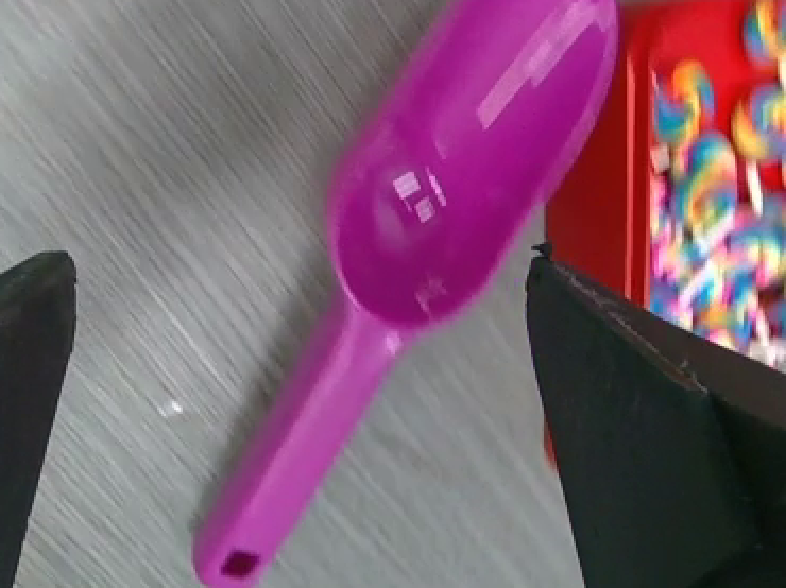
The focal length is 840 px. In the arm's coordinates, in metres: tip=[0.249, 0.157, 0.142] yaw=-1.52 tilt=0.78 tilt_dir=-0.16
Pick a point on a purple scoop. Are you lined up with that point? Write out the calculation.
Purple scoop: pixel (487, 117)
Going straight down, the gripper lands at: (226, 188)
Gap right in the image: about 0.076 m
Gap up in the image: about 0.024 m
Image right, in the arm's axes = (cos(yaw), sin(yaw)) = (cos(-1.52), sin(-1.52)) = (0.051, -0.999)
Image up, in the arm's axes = (-sin(yaw), cos(yaw)) = (0.999, 0.051)
Move = gap right * image right + gap up * image up = 0.076 * (0.051, -0.999) + 0.024 * (0.999, 0.051) = (0.028, -0.075) m
New position = tip + move = (0.249, 0.157) + (0.028, -0.075) = (0.277, 0.082) m
Length of the move = sqrt(0.028^2 + (-0.075)^2) = 0.080 m
Lined up (within 0.02 m)? 0.080 >= 0.02, so no
